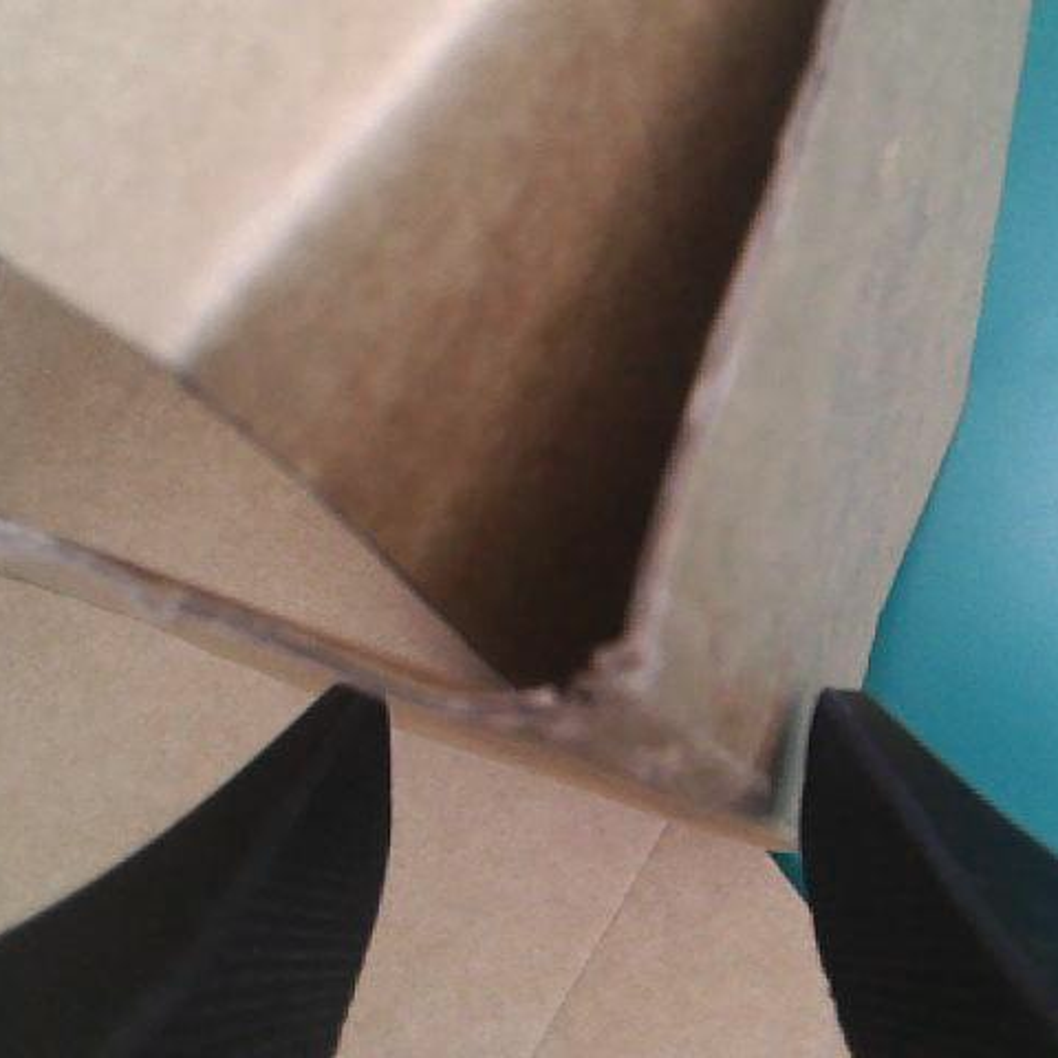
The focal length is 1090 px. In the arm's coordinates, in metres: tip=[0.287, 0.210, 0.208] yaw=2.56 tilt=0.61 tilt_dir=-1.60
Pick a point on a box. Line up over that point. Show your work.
Box: pixel (126, 728)
Where the gripper would land: (785, 705)
Offset right in the picture ≈ -0.186 m
Offset up in the picture ≈ -0.014 m
Picture right, in the arm's axes = (cos(yaw), sin(yaw)) = (cos(2.56), sin(2.56)) = (-0.836, 0.549)
Picture up, in the arm's axes = (-sin(yaw), cos(yaw)) = (-0.549, -0.836)
Move = offset right · picture right + offset up · picture up = -0.186 · (-0.836, 0.549) + (-0.014) · (-0.549, -0.836) = (0.163, -0.090) m
New position = tip + move = (0.287, 0.210) + (0.163, -0.090) = (0.450, 0.120) m
Length of the move = √(0.163² + (-0.090)²) = 0.186 m
Already lined up (within 0.02 m)? 0.186 ≥ 0.02, so no
